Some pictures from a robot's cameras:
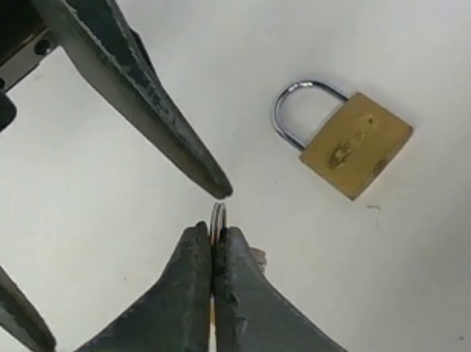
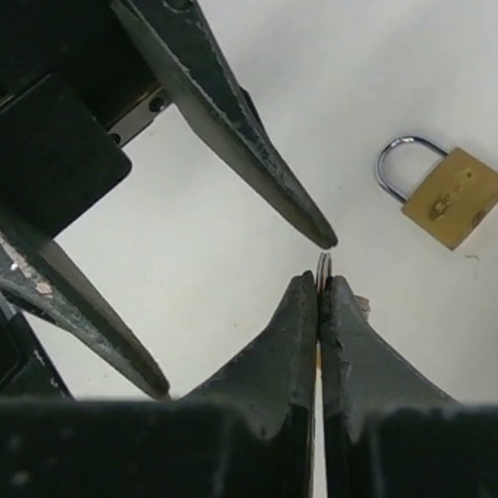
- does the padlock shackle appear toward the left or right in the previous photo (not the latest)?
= right
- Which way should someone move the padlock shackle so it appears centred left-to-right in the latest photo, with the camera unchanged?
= left
